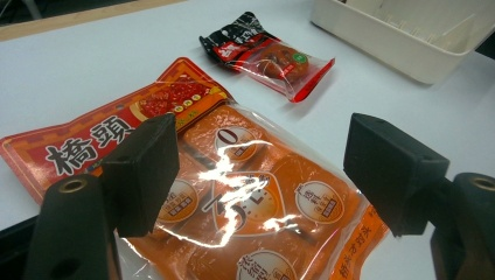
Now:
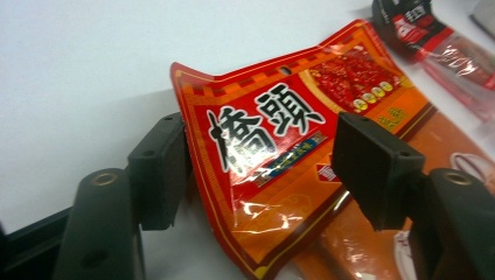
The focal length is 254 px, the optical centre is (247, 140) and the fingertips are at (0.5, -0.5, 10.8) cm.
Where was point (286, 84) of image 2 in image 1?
[116, 115]
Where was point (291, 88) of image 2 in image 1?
[119, 116]
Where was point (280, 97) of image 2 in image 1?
[109, 124]
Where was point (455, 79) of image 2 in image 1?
[265, 77]
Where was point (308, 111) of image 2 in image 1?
[127, 128]
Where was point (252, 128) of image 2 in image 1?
[84, 147]
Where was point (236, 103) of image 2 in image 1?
[76, 135]
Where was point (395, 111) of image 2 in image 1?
[192, 113]
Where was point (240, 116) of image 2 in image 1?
[77, 142]
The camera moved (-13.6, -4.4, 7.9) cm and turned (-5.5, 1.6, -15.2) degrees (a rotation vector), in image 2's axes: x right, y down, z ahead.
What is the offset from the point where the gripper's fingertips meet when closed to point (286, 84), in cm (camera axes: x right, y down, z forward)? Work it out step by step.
Same point in image 1: (116, 115)
Lens distortion: small
Without the rotation = (116, 115) rotated by (5.5, -1.6, 15.2) degrees = (119, 54)
Shift in x = 119 - 286 = -167 px
Pixels from centre = 119 - 247 = -128 px
Depth = (focal length * move right - pixels from centre * move ahead) / shift = (254 * (-13.6) - (-128) * 7.9) / (-167) = (-3454.4 - (-1011.2)) / (-167) = -2443.2 / (-167) = 14.6 cm
Right of the camera = (x - centre x) * depth / focal length = (286 - 247) * 14.6 / 254 = 2.2 cm
Down from the camera = (y - centre y) * depth / focal length = (84 - 140) * 14.6 / 254 = -3.2 cm
From the fingertips = (right, down, depth) - fingertips = (2.2, -3.2, 14.6) - (0.5, -0.5, 10.8) = (1.7, -2.7, 3.8) cm
Between the fingers? no
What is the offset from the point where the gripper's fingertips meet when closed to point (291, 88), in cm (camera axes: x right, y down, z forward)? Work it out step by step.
Same point in image 1: (119, 116)
Lens distortion: small
Without the rotation = (119, 116) rotated by (5.5, -1.6, 15.2) degrees = (122, 56)
Shift in x = 122 - 291 = -169 px
Pixels from centre = 122 - 247 = -125 px
Depth = (focal length * move right - pixels from centre * move ahead) / shift = (254 * (-13.6) - (-125) * 7.9) / (-169) = (-3454.4 - (-987.5)) / (-169) = -2466.9 / (-169) = 14.6 cm
Right of the camera = (x - centre x) * depth / focal length = (291 - 247) * 14.6 / 254 = 2.5 cm
Down from the camera = (y - centre y) * depth / focal length = (88 - 140) * 14.6 / 254 = -3.0 cm
From the fingertips = (right, down, depth) - fingertips = (2.5, -3.0, 14.6) - (0.5, -0.5, 10.8) = (2.0, -2.5, 3.8) cm
Between the fingers? no
